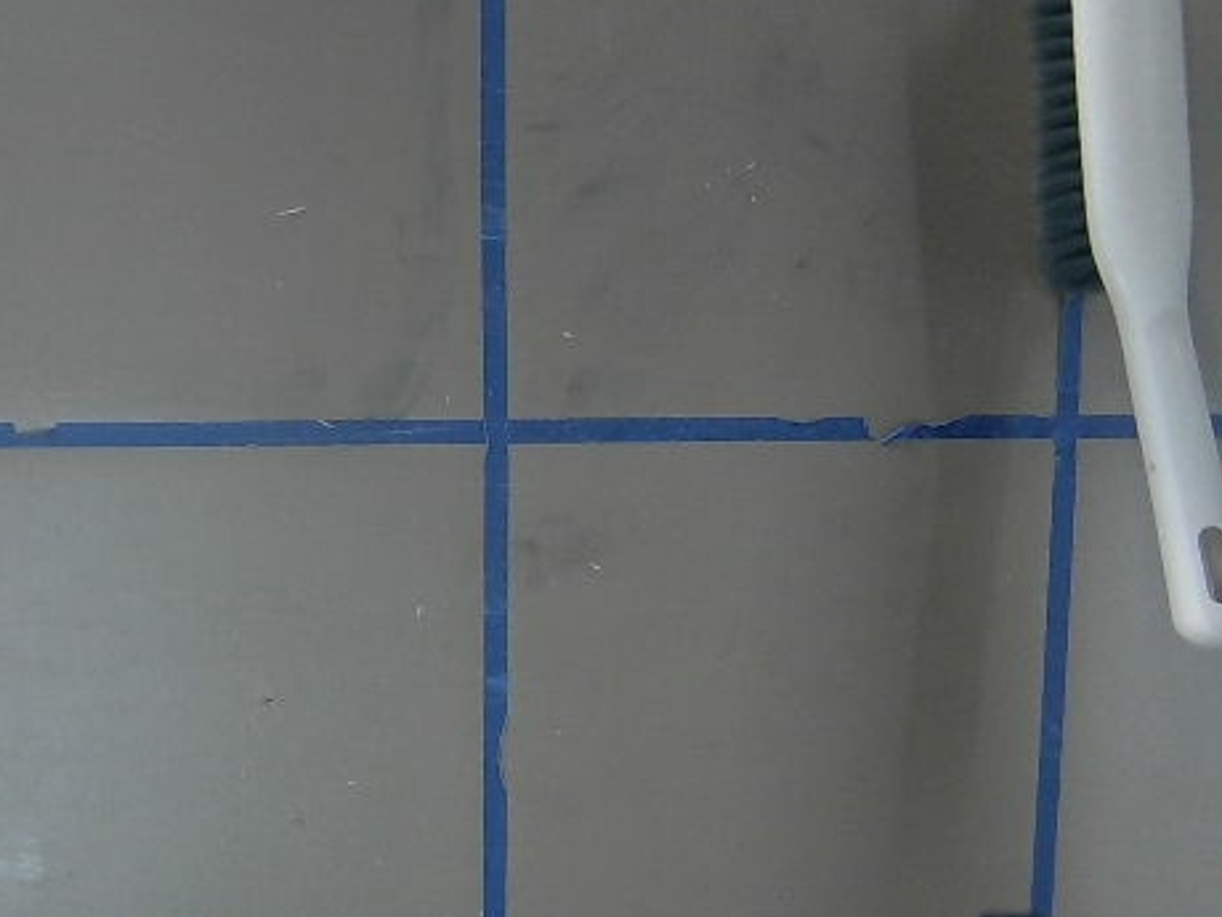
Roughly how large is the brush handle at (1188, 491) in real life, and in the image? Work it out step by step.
Physical size: about 12.0 cm
Edges: (1156, 314), (1217, 643)
Size in pixels = sqrt((1217 - 1156)^2 + (643 - 314)^2) = 335 px
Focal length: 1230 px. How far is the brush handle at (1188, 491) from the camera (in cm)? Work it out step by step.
Depth = focal length * physical size / size in pixels = 1230 * 12.0 / 335 = 44.1 cm
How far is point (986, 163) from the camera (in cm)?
49.7
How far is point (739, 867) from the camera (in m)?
0.525
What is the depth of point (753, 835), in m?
0.523
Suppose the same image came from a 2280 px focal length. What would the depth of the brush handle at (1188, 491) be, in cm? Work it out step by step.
Depth = focal length * physical size / size in pixels = 2280 * 12.0 / 335 = 81.7 cm
